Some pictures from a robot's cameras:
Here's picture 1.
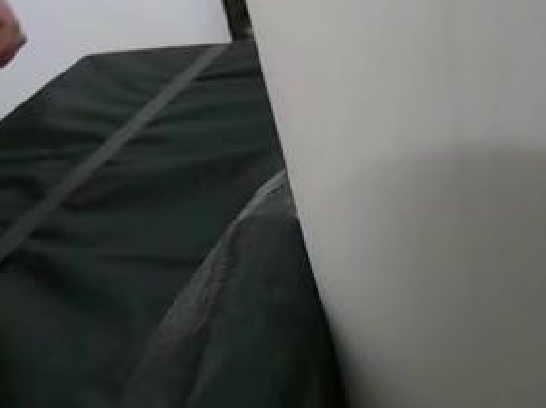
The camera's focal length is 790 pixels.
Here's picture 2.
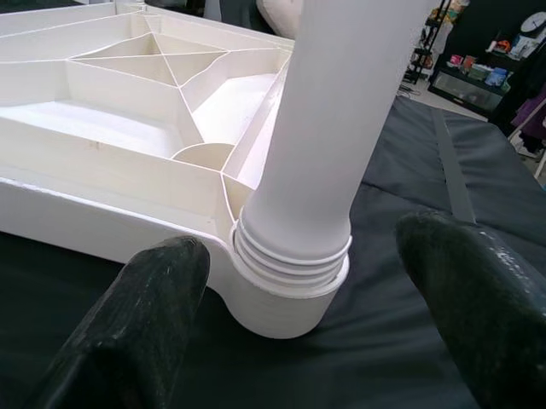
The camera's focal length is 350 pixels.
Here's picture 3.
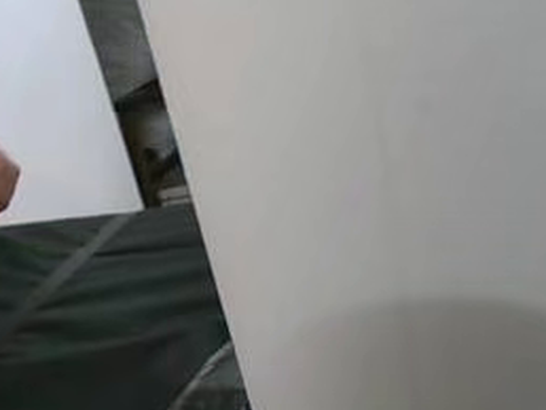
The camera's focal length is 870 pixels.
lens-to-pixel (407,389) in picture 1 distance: 2.6 in
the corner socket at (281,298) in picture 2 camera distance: 5.3 in
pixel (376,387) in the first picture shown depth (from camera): 2.7 in
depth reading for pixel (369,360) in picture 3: 2.2 in
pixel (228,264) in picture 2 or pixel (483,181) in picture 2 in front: Pixel (228,264) in picture 2
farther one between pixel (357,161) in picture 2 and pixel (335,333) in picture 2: Pixel (335,333) in picture 2
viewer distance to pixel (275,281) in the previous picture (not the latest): 5.2 in
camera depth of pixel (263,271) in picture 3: 2.3 in
